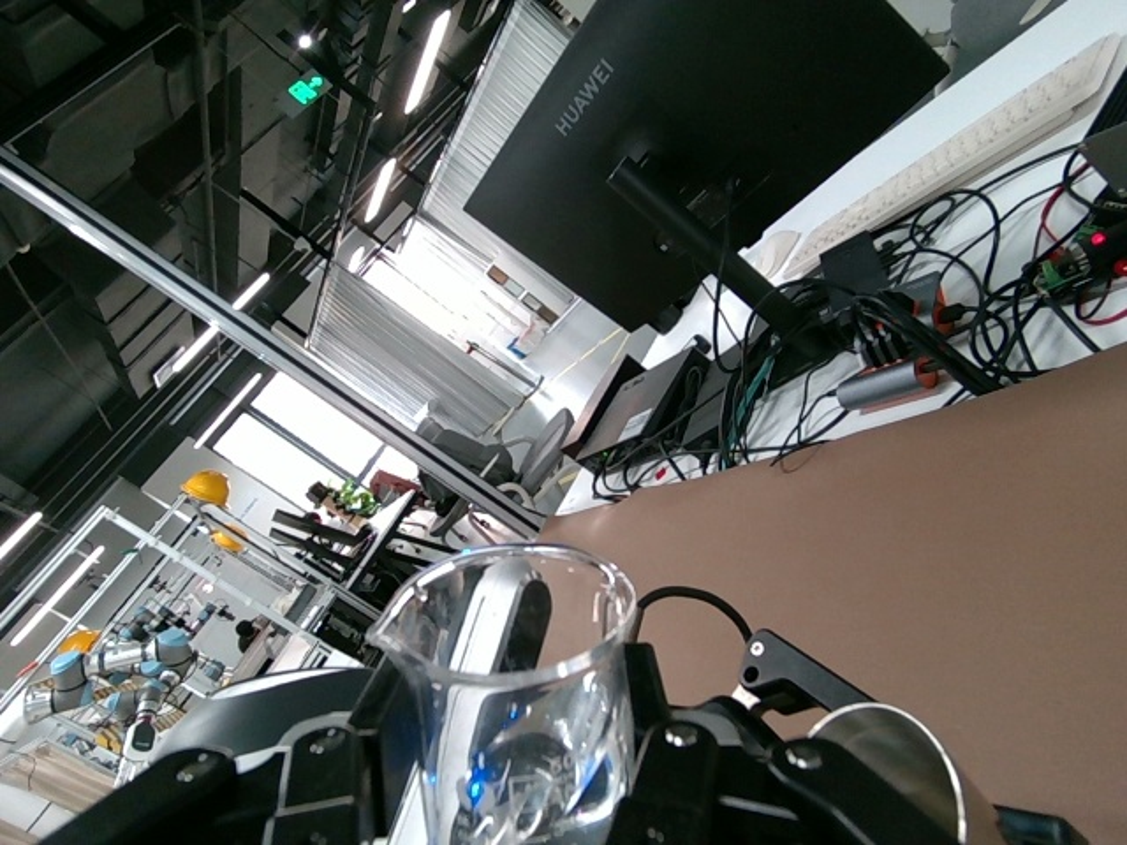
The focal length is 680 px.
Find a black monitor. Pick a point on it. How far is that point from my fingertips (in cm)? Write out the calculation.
Where the fingertips would meet: pixel (523, 673), depth ≈ 16.4 cm
Black monitor: pixel (714, 106), depth ≈ 74.3 cm
Ahead = object depth − fingertip depth = 74.3 − 16.4 = 57.9 cm
Right of the fingertips ≈ 17.1 cm
Down from the fingertips ≈ -40.9 cm
Total distance = √(ahead² + right² + down²) = √(57.9² + 17.1² + (-40.9)²) = 72.9 cm
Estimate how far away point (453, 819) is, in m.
0.138
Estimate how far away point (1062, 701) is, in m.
0.347
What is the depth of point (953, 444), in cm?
52.8
